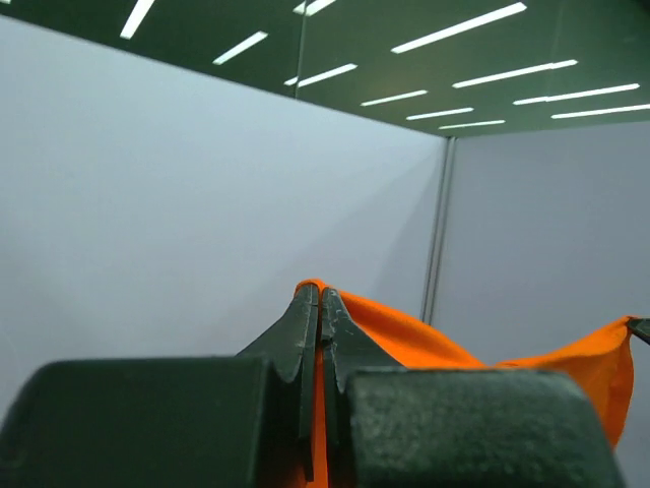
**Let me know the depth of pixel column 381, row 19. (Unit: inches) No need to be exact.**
about 101 in

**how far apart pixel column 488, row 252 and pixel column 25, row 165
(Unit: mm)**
about 1002 mm

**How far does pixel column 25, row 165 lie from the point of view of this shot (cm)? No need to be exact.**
about 60 cm

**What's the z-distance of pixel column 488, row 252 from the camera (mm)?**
about 1042 mm

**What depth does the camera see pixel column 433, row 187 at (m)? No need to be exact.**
about 1.11 m

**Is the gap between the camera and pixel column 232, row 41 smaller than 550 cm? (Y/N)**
Y

